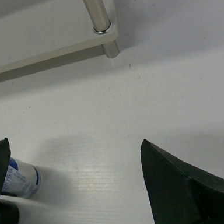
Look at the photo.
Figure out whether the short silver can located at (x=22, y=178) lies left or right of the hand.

Left.

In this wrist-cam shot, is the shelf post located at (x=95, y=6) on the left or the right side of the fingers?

Right.

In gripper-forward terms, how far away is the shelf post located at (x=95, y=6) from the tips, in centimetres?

23.1 cm.

